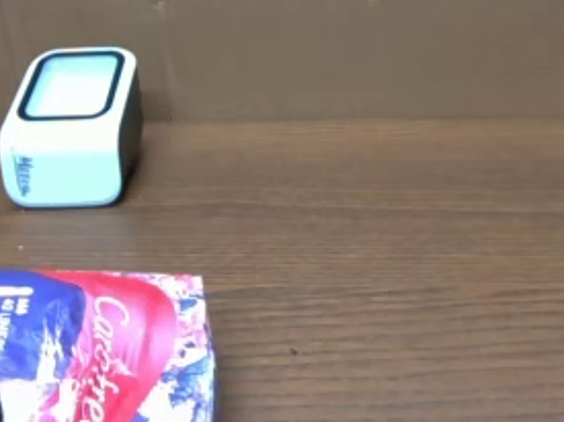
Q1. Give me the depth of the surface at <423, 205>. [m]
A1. 0.494 m

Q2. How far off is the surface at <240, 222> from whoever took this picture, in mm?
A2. 488 mm

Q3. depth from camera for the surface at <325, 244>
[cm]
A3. 45.6 cm

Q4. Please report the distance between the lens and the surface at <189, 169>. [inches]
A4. 22.2 in

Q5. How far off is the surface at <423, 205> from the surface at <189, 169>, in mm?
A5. 198 mm

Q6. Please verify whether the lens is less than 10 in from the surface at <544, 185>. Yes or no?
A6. no

